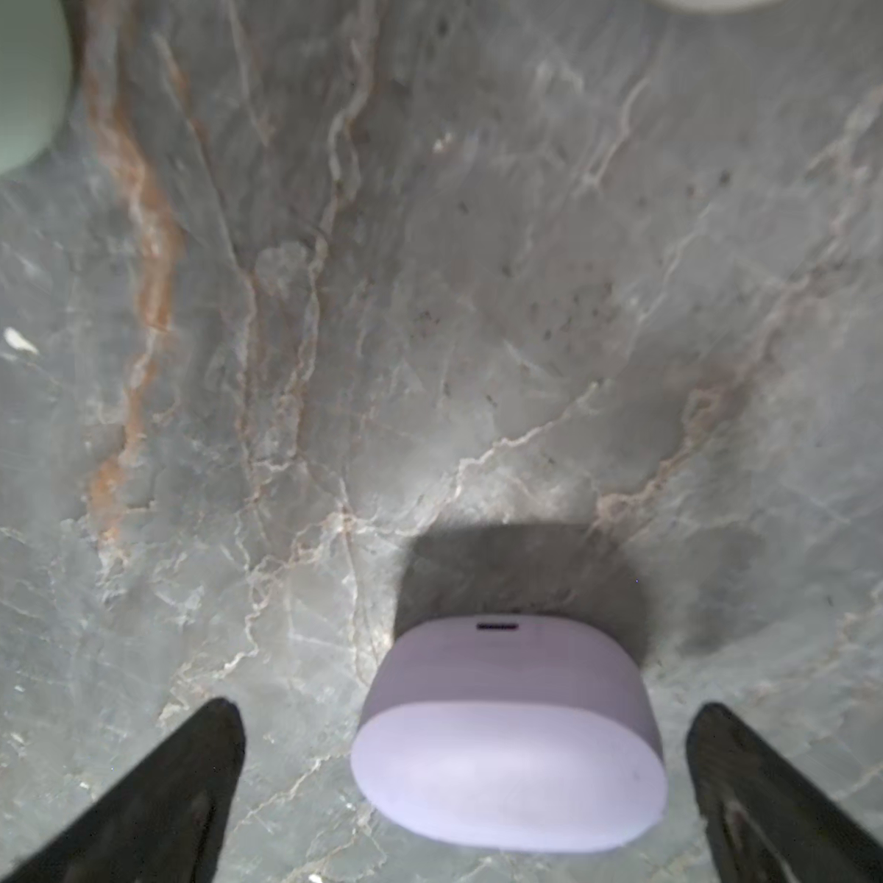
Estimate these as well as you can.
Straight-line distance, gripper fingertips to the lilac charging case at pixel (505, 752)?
0.010 meters.

